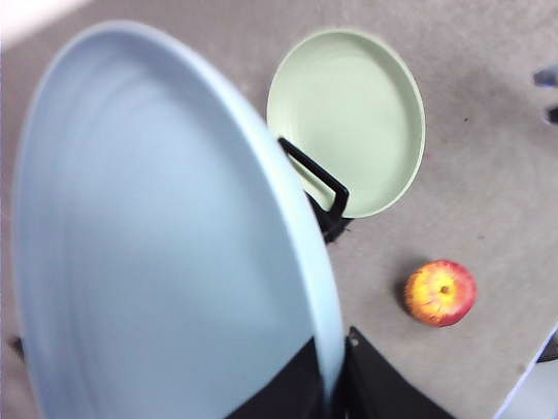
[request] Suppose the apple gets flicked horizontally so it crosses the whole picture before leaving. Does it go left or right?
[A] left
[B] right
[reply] A
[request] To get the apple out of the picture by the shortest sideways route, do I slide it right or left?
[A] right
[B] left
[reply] A
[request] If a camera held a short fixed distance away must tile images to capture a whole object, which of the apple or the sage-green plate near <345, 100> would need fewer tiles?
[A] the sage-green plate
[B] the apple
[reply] B
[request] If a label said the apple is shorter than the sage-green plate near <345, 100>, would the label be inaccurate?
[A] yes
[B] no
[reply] B
